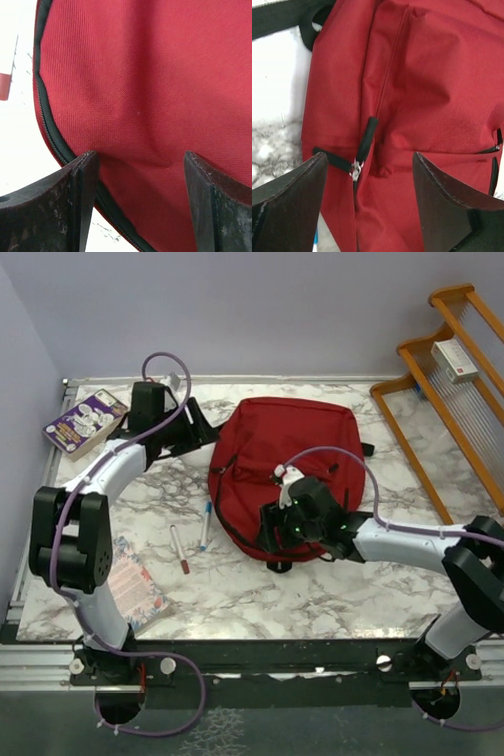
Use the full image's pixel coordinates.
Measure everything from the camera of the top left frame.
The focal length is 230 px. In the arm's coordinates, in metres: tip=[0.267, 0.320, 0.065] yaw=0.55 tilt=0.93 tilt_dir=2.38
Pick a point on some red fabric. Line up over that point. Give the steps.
Red fabric: pixel (218, 79)
Going straight down, the gripper lands at: (140, 156)
Offset right in the picture ≈ 0.049 m
Offset up in the picture ≈ 0.047 m
Picture right, in the arm's axes = (cos(yaw), sin(yaw)) = (cos(0.55), sin(0.55)) = (0.853, 0.523)
Picture up, in the arm's axes = (-sin(yaw), cos(yaw)) = (-0.523, 0.853)
Move = offset right × picture right + offset up × picture up = 0.049 × (0.853, 0.523) + 0.047 × (-0.523, 0.853) = (0.017, 0.066) m
Target = tip + move = (0.267, 0.320) + (0.017, 0.066) = (0.284, 0.386) m
Distance to move = √(0.017² + 0.066²) = 0.068 m
Already lined up (within 0.02 m)? 0.068 ≥ 0.02, so no
